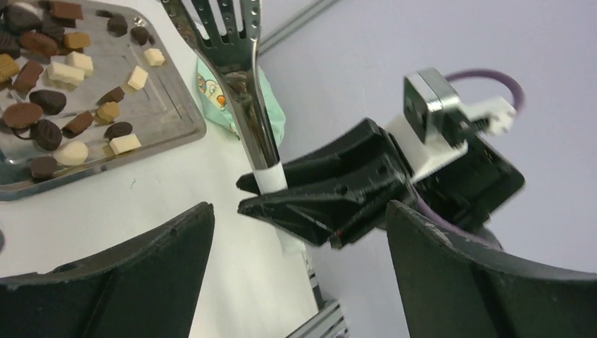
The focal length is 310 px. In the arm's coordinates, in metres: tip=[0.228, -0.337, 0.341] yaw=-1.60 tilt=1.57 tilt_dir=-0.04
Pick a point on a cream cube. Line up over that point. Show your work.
Cream cube: pixel (79, 60)
Where the gripper would land: (35, 313)
Gap right in the image ≈ -0.101 m (measured in the arm's xy plane; from this camera angle, the point appears right of the landing spot)
Gap up in the image ≈ 0.301 m
Image right, in the arm's axes = (cos(yaw), sin(yaw)) = (cos(-1.60), sin(-1.60)) = (-0.029, -1.000)
Image up, in the arm's axes = (-sin(yaw), cos(yaw)) = (1.000, -0.029)
Move = gap right × image right + gap up × image up = -0.101 × (-0.029, -1.000) + 0.301 × (1.000, -0.029) = (0.304, 0.092) m
Goal = tip + move = (0.228, -0.337) + (0.304, 0.092) = (0.532, -0.245) m
Distance to move = √(0.304² + 0.092²) = 0.318 m
Lined up already (within 0.02 m)? 0.318 ≥ 0.02, so no
